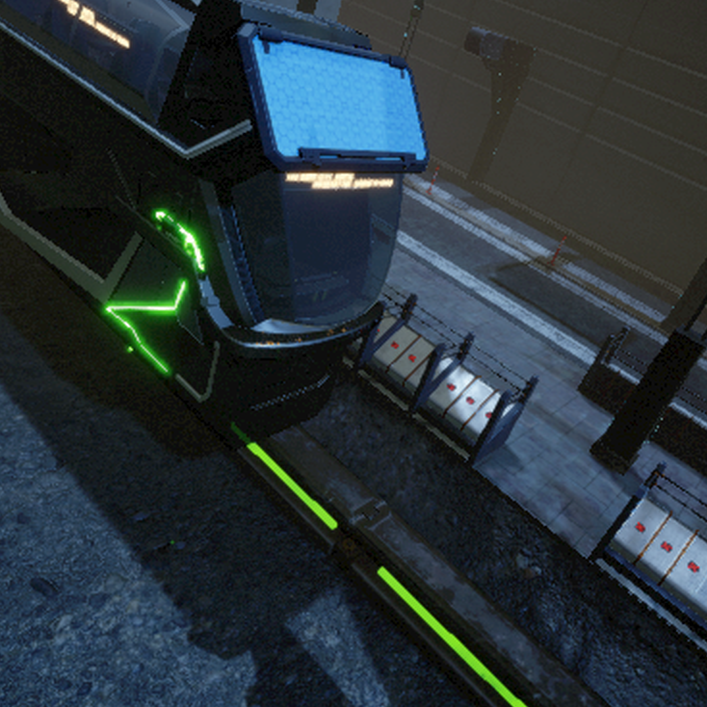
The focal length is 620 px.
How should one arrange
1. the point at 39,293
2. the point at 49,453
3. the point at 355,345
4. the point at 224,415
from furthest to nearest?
the point at 39,293 > the point at 355,345 > the point at 49,453 > the point at 224,415

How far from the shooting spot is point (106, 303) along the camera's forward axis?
8944mm

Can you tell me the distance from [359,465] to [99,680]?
4361mm

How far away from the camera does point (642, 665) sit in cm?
737

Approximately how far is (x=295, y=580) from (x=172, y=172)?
5.02 m

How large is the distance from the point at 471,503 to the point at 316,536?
2230mm

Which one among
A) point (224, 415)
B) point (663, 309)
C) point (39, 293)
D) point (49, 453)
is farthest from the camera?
point (663, 309)

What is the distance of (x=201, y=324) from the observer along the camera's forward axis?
753cm

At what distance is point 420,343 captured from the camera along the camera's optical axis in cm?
995

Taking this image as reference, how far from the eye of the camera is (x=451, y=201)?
66.0 feet

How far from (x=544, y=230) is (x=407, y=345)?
12676mm

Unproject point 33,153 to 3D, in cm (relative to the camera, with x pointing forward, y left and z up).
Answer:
(887, 442, 279)

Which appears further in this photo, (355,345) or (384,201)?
(384,201)

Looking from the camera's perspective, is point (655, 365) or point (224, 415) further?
point (655, 365)

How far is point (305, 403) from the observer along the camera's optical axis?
28.9 ft

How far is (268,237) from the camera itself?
7805 mm

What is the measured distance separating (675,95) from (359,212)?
51.2 ft

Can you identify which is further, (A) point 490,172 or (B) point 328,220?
(A) point 490,172

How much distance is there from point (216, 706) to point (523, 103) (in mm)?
21548

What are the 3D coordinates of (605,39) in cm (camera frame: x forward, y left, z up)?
(1954, -827, 1024)

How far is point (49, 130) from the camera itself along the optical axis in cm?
823

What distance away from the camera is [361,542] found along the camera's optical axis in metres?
7.75

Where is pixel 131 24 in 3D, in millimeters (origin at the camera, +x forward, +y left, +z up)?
(9552, 3330, 5002)
